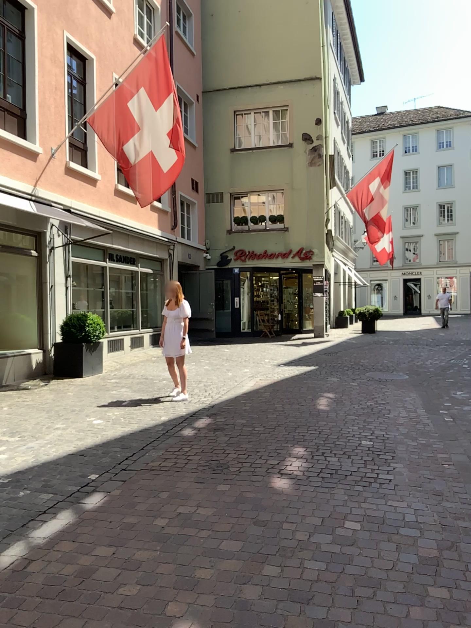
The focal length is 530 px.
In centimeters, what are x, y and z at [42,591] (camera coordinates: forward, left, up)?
(251, 93, -133)

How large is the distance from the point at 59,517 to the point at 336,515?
5.84 feet

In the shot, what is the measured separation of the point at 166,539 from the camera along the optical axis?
3.03 meters

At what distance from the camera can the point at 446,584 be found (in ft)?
8.39

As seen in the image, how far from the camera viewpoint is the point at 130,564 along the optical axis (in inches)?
109

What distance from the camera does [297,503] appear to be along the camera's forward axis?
3.51 m

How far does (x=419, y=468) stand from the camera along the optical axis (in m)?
4.21

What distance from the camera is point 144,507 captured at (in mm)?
3518

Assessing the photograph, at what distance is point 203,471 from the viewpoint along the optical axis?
4.18 m

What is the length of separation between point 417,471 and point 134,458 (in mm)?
2367

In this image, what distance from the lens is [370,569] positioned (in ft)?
8.79

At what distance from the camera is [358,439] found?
4906 mm

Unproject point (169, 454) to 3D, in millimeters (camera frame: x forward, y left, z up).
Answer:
(4680, 598, -1261)

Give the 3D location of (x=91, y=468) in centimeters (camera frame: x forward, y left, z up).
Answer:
(441, 122, -131)
